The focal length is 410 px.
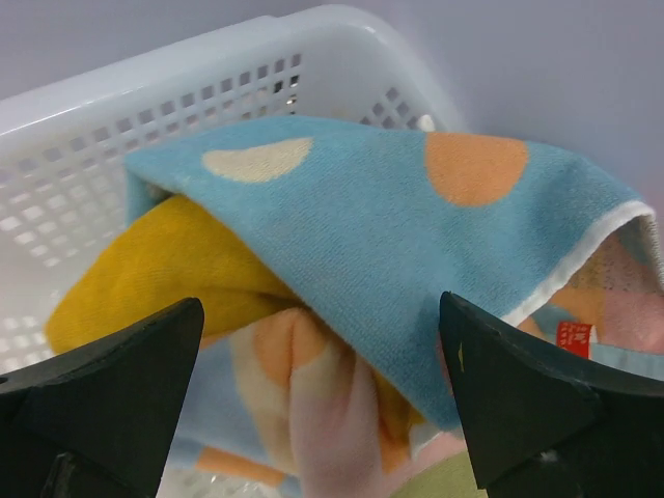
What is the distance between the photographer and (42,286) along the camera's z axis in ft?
0.753

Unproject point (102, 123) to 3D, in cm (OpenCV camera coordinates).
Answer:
(-10.1, -5.6, 17.6)

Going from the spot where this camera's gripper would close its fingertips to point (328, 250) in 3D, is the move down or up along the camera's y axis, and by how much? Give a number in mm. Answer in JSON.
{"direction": "up", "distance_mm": 20}

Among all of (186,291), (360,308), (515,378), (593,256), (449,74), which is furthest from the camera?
(449,74)

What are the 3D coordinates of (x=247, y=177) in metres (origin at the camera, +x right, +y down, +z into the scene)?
(-0.034, -0.029, 0.162)

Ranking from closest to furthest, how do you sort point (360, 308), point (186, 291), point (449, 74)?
point (360, 308), point (186, 291), point (449, 74)

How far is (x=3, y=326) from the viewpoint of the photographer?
22.6 centimetres

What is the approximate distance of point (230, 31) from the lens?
199 mm

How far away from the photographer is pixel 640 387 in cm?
6.5

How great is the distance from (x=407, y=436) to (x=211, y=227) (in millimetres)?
115

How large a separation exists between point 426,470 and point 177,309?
0.126m

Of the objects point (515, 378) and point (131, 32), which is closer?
point (515, 378)

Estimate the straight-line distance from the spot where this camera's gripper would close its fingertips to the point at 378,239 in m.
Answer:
0.034

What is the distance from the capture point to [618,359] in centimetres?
20.7

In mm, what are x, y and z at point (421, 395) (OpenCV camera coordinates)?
(30, 50, 141)

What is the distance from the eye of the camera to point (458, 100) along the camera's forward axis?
222 mm

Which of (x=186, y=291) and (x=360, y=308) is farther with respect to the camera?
(x=186, y=291)

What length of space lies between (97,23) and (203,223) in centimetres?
9.7

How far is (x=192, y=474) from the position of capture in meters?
0.231

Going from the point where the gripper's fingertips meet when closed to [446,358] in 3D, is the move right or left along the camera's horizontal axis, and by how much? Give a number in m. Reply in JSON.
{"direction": "right", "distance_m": 0.044}

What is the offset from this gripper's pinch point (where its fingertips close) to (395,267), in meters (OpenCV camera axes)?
(0.029, -0.013, 0.006)

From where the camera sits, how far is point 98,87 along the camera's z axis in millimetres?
171

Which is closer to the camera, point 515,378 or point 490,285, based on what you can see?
point 515,378

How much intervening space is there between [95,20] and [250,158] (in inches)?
3.51

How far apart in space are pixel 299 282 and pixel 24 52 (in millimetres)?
146

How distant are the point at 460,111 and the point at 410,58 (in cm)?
4.0

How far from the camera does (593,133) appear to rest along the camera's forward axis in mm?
175
